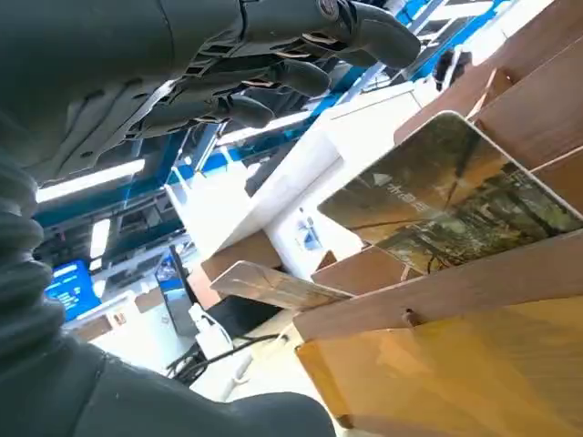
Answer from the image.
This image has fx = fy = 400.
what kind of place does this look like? it looks like an indoor workspace with bright strip lights on the ceiling.
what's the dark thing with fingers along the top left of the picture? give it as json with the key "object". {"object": "robot hand"}
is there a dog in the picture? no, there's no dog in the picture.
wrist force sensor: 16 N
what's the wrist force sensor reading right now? the wrist force sensor reads 16 N.
Determine whether the point at 509,208 is positioned farther from the camera than the point at 427,299. (yes/no) No
What is the Euclidean distance between the point at 435,287 and the point at 390,117? Answer in a sentence. I'd say 35.4 cm.
